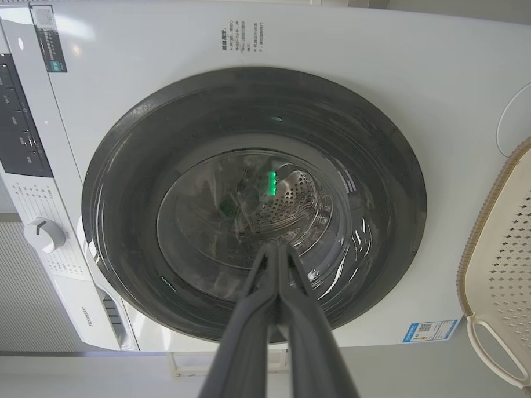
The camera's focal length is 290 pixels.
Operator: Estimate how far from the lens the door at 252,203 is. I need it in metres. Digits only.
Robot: 0.451
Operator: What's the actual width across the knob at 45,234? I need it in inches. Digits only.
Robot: 2.0
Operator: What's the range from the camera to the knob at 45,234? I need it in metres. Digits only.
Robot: 0.397
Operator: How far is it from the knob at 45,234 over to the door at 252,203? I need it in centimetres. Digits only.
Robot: 29.8
